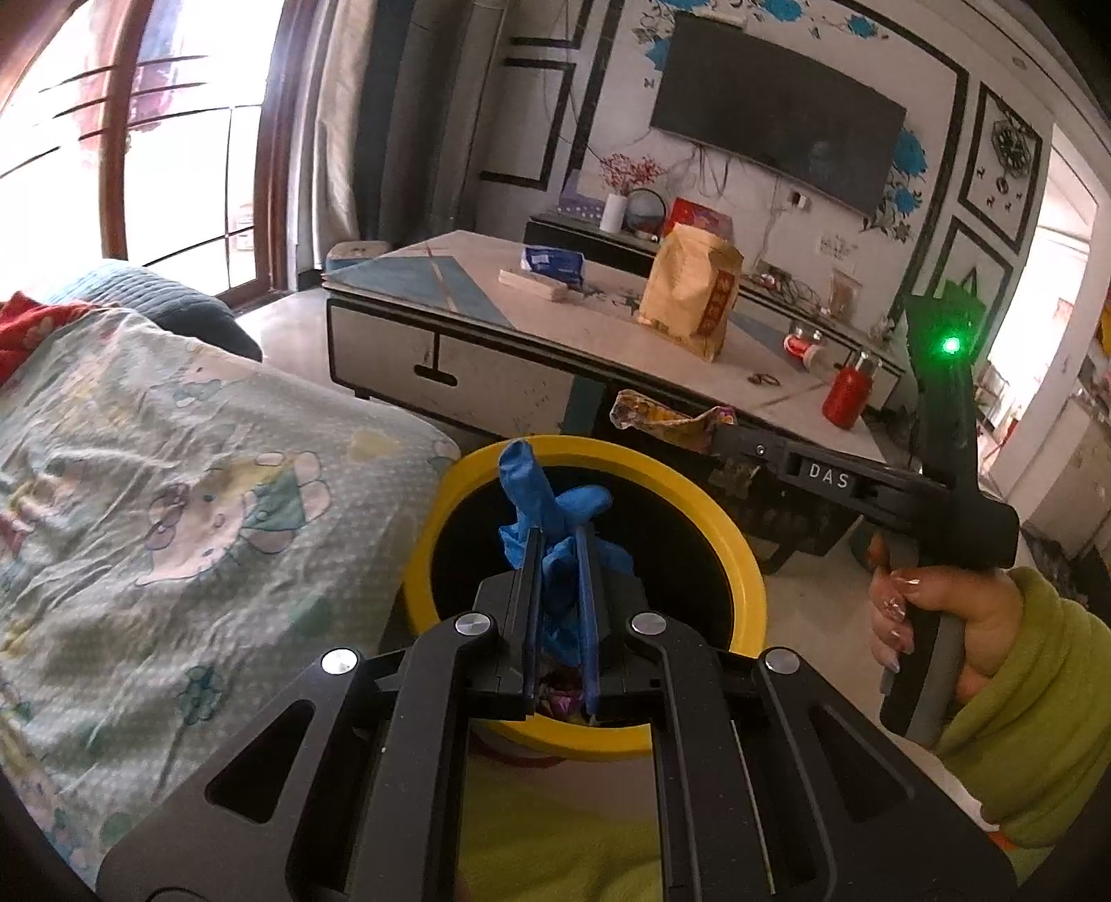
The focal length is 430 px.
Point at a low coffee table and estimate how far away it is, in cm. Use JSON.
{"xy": [577, 347], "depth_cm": 75.9}
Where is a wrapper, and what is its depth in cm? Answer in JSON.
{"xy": [667, 417], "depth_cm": 25.3}
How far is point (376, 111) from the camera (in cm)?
141.6
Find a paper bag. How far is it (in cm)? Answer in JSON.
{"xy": [691, 292], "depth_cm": 79.3}
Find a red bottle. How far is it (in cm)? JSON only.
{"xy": [848, 396], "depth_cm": 75.3}
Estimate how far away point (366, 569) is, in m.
0.191
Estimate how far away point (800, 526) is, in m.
0.831
